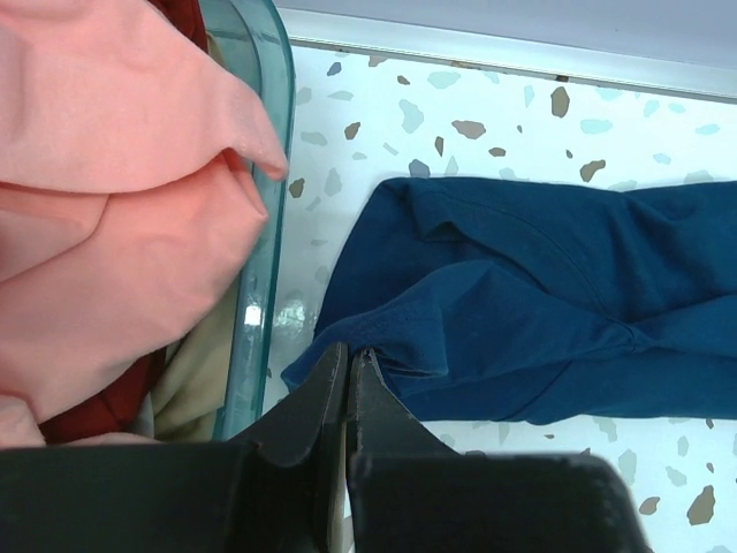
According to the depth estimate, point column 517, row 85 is 279 millimetres from the camera.
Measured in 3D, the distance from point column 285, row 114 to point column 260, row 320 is 85 millimetres.
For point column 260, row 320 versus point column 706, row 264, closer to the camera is point column 260, row 320.
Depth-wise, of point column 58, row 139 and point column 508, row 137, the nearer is point column 58, row 139.
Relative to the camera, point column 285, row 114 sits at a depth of 185 millimetres.
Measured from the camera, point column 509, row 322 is 231 millimetres away.
